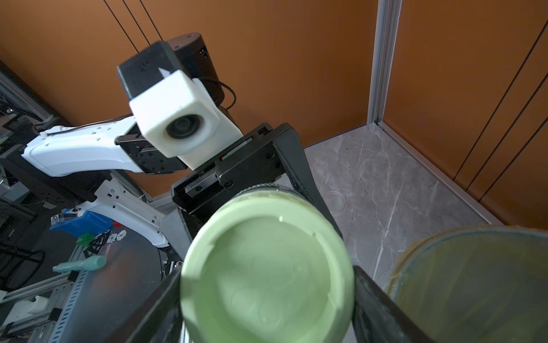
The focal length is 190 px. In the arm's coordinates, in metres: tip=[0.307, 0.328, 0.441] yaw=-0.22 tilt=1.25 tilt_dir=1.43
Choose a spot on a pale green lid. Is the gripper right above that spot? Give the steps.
Pale green lid: pixel (266, 273)
Where the gripper would land: (269, 277)
Gap right in the image ~ 0.000 m
Gap up in the image ~ -0.001 m
Image right, in the arm's axes = (cos(yaw), sin(yaw)) = (cos(-0.22), sin(-0.22)) = (0.976, -0.218)
Image up, in the arm's axes = (-sin(yaw), cos(yaw)) = (0.218, 0.976)
Move = gap right * image right + gap up * image up = 0.000 * (0.976, -0.218) + (-0.001) * (0.218, 0.976) = (0.000, -0.001) m
Target = tip + move = (0.307, 0.328) + (0.000, -0.001) = (0.307, 0.327) m
Distance to move = sqrt(0.000**2 + (-0.001)**2) = 0.001 m
Lined up (within 0.02 m)? 0.001 < 0.02, so yes
